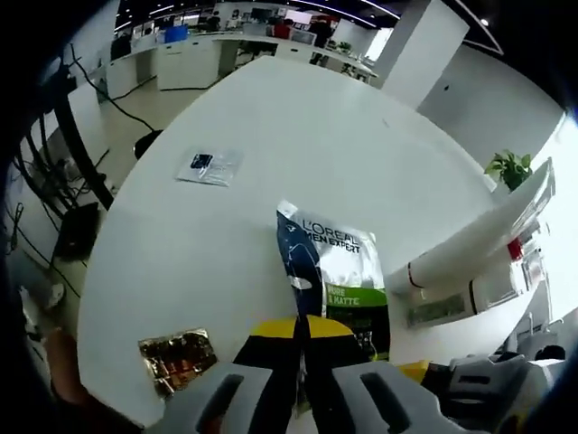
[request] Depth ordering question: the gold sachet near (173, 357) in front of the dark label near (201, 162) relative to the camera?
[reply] Yes
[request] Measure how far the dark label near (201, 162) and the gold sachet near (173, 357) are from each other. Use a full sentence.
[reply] The estimated distance from the gold sachet near (173, 357) to the dark label near (201, 162) is 199 mm.
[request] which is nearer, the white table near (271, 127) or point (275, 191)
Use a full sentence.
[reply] Between the white table near (271, 127) and point (275, 191), the one that comes first in depth is point (275, 191).
